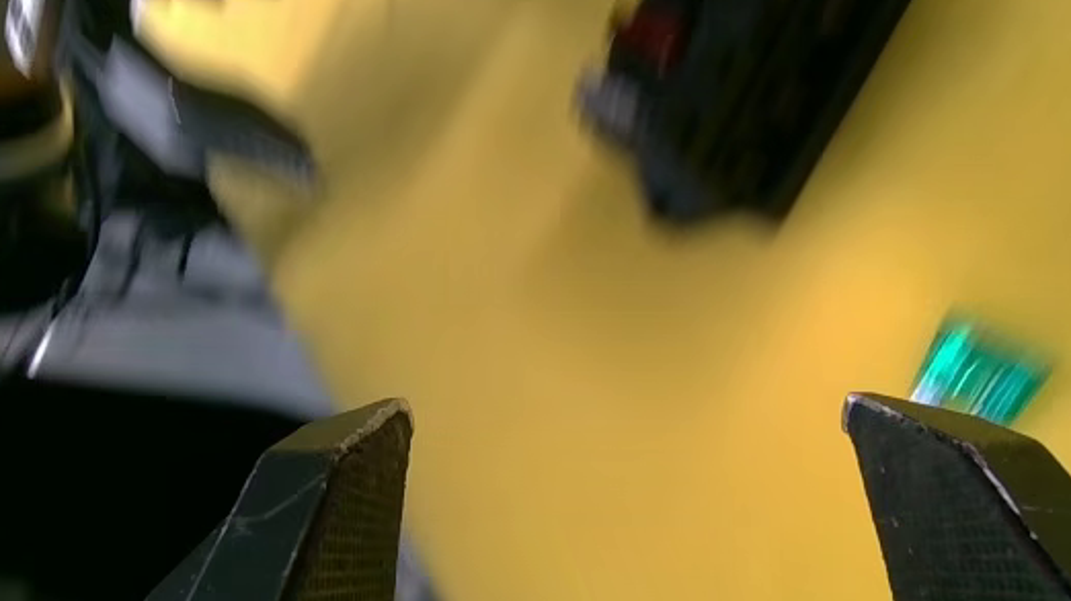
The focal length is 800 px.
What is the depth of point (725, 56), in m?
0.15
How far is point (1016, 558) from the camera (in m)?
0.07
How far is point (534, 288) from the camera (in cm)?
21.6
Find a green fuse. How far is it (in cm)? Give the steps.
Pixel: (977, 374)
Edges: (927, 353), (1026, 403)
Span in pixels = √((1026 - 927)² + (403 - 353)²) = 111 px
True span ≈ 1.8 cm
Depth = focal length × true span / span in pixels = 800 × 1.8 / 111 = 13.0 cm
